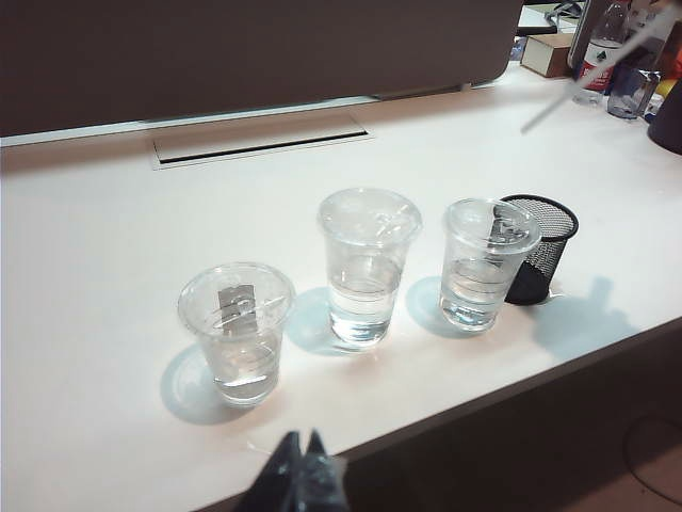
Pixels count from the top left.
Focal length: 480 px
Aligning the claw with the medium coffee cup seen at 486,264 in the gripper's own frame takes 5.3 in right and 5.8 in down.
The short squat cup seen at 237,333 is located 11.9 in from the end effector's fingertips.
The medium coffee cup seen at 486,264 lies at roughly 18.0 in from the camera.
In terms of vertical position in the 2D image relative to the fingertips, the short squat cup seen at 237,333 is further up.
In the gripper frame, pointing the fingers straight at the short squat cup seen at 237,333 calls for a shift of 3.3 in left and 6.3 in down.
